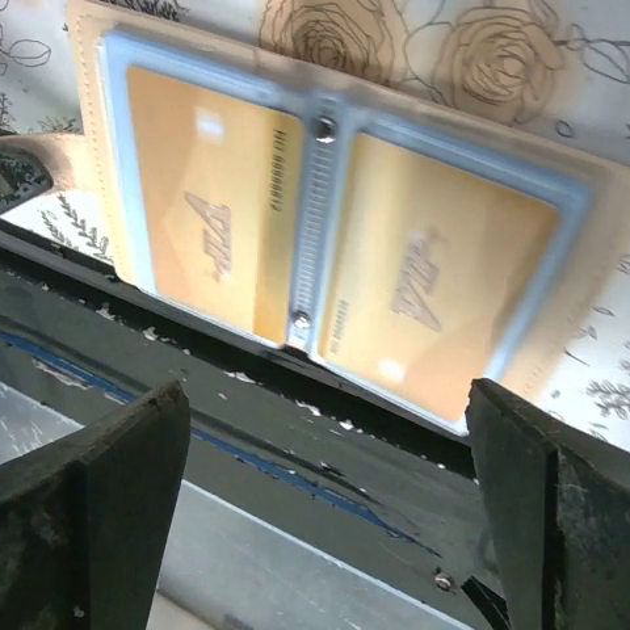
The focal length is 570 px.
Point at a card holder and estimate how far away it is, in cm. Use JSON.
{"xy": [355, 222], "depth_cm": 16.0}
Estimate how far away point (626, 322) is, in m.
0.149
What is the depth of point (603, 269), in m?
0.143
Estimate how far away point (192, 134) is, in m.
0.165
